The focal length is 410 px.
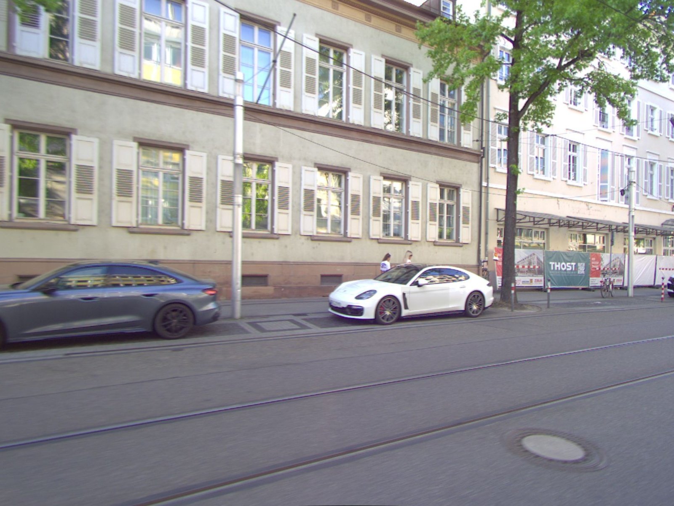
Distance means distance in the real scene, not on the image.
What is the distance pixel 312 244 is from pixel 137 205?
5716 mm

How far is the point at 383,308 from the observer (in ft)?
33.5

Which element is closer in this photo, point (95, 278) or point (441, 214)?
point (95, 278)

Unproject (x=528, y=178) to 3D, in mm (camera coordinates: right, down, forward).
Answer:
(9741, -3605, 20737)

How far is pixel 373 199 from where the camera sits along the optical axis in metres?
16.2

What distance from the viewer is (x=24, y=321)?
699cm

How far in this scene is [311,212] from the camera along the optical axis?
49.0 ft

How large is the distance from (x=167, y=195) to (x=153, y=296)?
636 centimetres

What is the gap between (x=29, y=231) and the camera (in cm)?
1118

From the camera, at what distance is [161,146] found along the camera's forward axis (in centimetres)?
1285

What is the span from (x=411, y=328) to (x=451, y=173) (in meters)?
11.1

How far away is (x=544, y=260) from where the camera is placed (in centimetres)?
2050

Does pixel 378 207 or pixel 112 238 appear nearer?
pixel 112 238

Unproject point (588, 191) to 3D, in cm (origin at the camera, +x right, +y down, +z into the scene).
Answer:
(1444, -340, 2326)

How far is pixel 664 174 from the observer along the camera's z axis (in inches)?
1082

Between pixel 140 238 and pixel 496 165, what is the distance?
50.9 feet

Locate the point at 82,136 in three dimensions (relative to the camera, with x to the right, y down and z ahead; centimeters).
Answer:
(-697, -306, 1169)

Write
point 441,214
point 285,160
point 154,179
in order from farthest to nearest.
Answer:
point 441,214 → point 285,160 → point 154,179

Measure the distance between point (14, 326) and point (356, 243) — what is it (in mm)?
10922

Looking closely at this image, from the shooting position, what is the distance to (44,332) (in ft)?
23.4

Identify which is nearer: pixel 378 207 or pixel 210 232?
pixel 210 232

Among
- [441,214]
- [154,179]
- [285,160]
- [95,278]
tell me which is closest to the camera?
[95,278]

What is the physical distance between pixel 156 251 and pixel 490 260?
14.3 m
